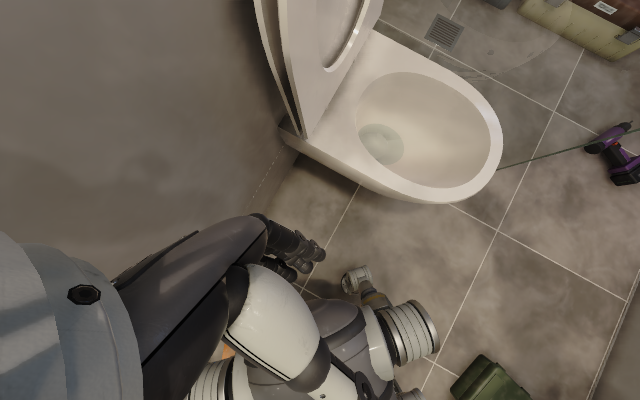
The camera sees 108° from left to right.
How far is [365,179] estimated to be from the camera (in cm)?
61.1

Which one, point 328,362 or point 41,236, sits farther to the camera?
point 41,236

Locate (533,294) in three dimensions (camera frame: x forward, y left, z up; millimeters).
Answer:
(967, -880, -390)

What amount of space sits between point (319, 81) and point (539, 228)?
1.14 m

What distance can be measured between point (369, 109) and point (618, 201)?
1.20 m

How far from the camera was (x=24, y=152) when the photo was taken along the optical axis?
16.3cm

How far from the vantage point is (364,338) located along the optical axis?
16.60 inches

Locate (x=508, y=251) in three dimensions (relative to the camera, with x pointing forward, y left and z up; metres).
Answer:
(0.981, -0.788, -0.215)

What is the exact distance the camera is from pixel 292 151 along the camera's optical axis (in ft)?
2.86

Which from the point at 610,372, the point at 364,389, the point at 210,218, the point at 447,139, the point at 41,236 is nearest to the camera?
the point at 364,389

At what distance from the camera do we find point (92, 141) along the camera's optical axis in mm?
201

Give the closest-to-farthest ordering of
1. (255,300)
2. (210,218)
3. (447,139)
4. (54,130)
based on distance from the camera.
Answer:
1. (255,300)
2. (54,130)
3. (210,218)
4. (447,139)

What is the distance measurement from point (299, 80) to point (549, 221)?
1.23 metres

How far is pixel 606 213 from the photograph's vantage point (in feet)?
3.30

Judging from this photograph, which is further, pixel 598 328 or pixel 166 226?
pixel 598 328

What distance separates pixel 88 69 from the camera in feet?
0.56

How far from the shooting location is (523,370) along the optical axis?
0.94 m

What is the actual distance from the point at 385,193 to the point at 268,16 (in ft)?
1.62

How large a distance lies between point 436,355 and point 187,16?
1.22 meters

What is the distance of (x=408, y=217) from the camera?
0.98 metres

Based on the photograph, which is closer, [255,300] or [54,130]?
[255,300]

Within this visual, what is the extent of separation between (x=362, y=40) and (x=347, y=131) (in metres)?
0.21

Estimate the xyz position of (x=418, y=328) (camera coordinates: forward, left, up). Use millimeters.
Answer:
(441, -185, -241)
